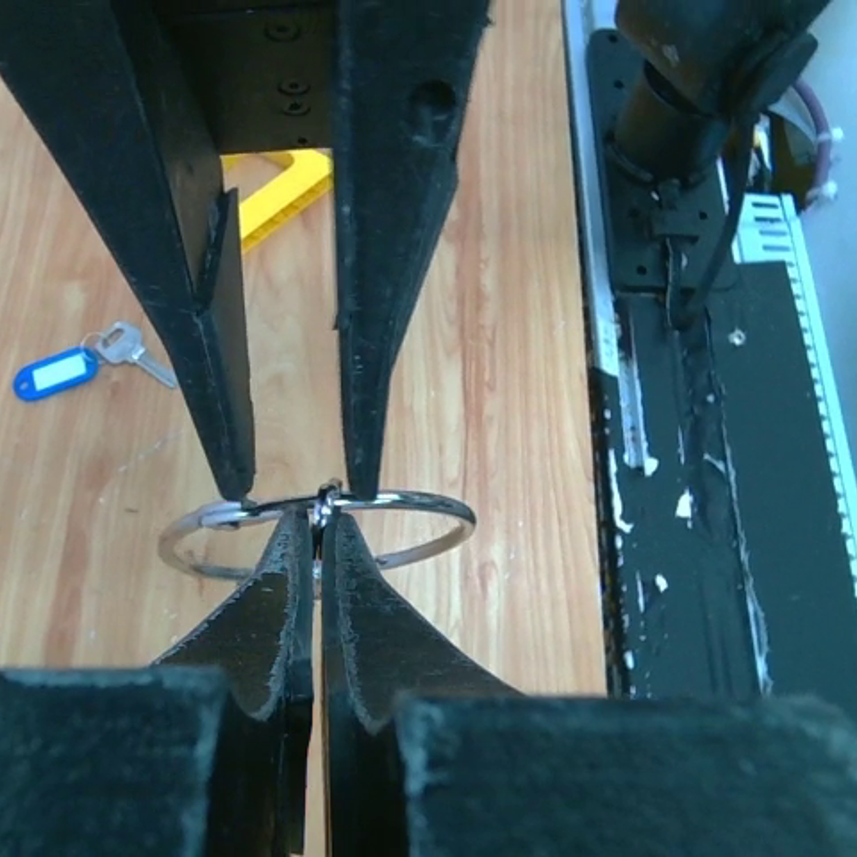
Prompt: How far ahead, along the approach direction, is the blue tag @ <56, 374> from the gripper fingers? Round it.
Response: 21 cm more.

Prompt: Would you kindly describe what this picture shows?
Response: Black robot gripper fingers meet at a large silvery metal ring above a wood-grain surface, with a key on a blue tag and a yellow object nearby and black robot equipment to the right.

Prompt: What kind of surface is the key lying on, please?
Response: It is lying on a light brown wood-grain surface.

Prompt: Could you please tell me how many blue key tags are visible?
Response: Just one

